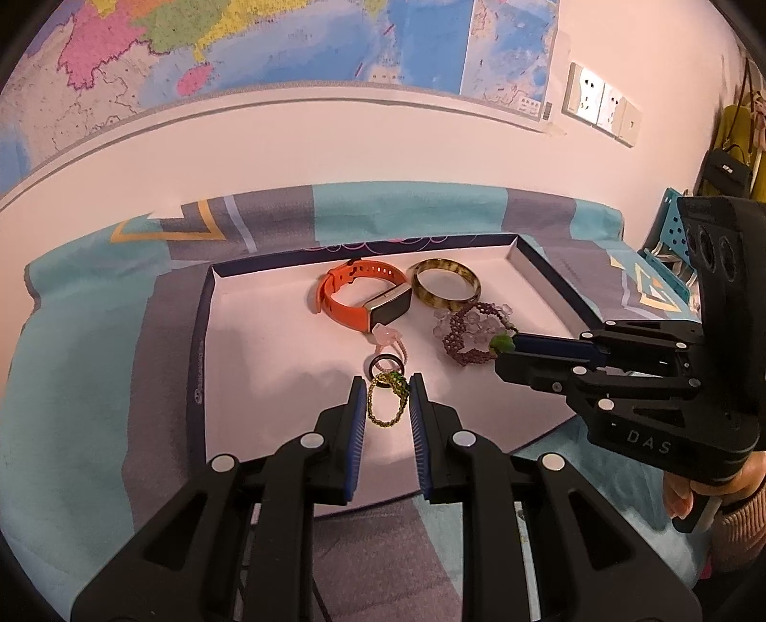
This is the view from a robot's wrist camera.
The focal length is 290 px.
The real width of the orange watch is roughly 2.6 inches.
